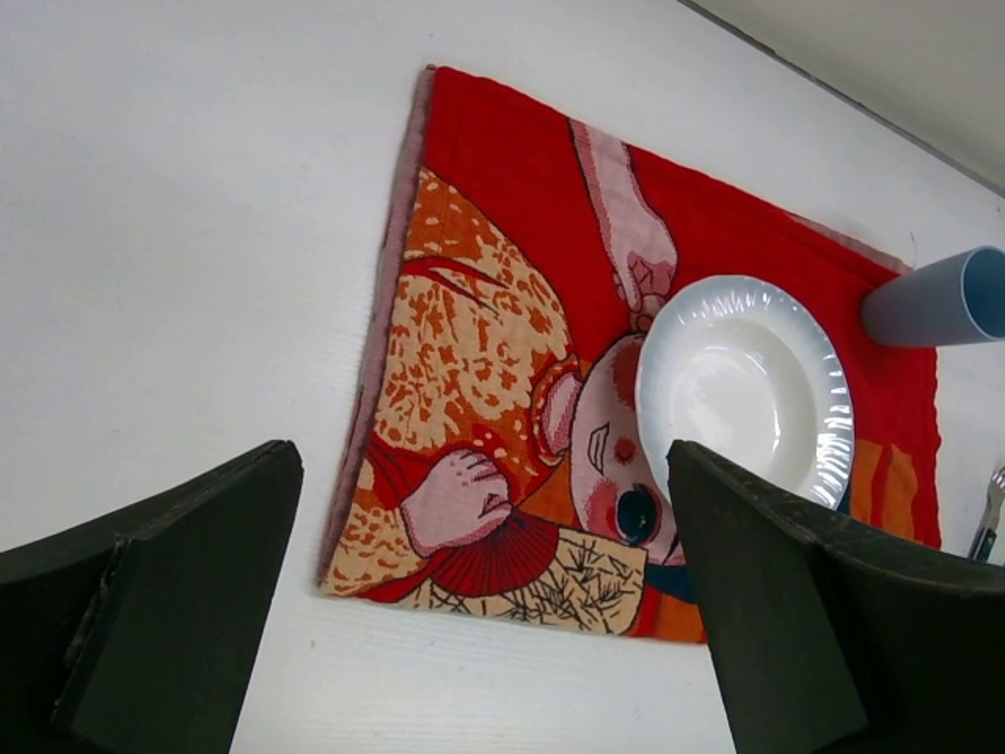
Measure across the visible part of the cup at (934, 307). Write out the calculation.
True span ~ 6.9 cm
Edges: (931, 264), (937, 345)
Span in pixels = sqrt((937 - 931)**2 + (345 - 264)**2) = 81 px
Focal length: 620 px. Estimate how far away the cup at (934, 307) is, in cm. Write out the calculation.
Distance from the camera = focal length * true span / span in pixels = 620 * 6.9 / 81 = 52.8 cm
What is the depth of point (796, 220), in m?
0.56
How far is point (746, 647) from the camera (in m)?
0.10
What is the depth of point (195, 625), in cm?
10.0
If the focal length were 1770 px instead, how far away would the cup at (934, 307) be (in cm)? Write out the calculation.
Distance from the camera = focal length * true span / span in pixels = 1770 * 6.9 / 81 = 150.8 cm
